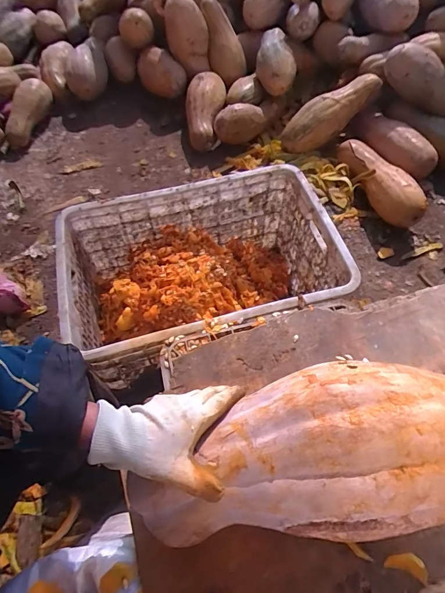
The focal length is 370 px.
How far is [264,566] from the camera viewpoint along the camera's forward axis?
422 mm

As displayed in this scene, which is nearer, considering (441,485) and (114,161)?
(441,485)

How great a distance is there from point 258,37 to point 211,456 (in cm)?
138.5

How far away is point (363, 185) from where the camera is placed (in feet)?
3.484

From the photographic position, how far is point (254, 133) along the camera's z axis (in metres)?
1.161

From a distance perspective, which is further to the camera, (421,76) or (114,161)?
(114,161)

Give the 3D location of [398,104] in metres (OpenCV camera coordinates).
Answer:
(0.541, -0.591, 1.124)

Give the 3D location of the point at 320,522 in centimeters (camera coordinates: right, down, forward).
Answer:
(9.3, 21.5, 34.7)

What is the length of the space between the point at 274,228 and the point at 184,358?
509mm

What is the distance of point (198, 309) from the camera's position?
2.491 feet

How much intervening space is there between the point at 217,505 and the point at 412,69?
119.0 cm

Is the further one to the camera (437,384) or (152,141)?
(152,141)

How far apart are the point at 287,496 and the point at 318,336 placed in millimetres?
274

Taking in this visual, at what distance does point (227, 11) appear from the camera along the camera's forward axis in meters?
1.389

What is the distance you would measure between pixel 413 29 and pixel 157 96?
88.2cm

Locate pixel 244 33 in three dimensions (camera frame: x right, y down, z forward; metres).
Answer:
(0.076, -0.888, 1.236)

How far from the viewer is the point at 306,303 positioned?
62.6 cm

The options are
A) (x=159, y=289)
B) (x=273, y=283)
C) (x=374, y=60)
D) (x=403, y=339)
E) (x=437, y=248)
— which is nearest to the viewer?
(x=403, y=339)

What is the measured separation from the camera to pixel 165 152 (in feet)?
4.040

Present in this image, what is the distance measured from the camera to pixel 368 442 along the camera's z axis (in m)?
0.329

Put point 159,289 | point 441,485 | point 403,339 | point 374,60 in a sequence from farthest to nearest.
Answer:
1. point 374,60
2. point 159,289
3. point 403,339
4. point 441,485

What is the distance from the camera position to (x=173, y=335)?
59.7cm

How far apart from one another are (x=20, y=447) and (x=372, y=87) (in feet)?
4.081
